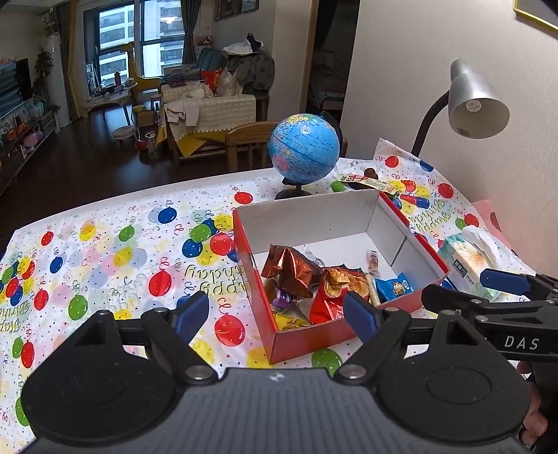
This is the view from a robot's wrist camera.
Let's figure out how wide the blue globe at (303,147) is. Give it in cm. About 13cm across.
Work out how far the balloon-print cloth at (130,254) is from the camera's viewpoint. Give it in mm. The camera is 436mm from the balloon-print cloth at (130,254).
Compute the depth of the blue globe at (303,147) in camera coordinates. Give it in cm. Roughly 43cm from the viewpoint.
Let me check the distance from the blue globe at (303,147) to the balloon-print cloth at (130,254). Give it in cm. roughly 37cm
